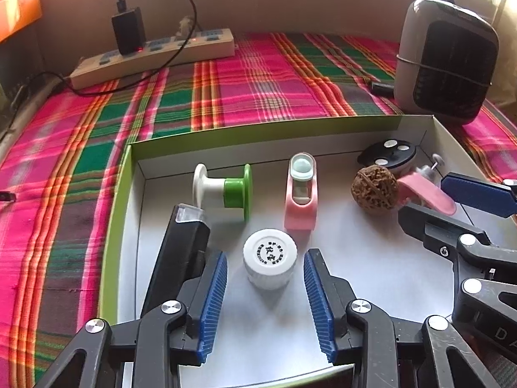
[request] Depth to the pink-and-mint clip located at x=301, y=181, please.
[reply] 6.0 inches.
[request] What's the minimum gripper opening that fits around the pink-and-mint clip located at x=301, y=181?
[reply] 0.7 inches.
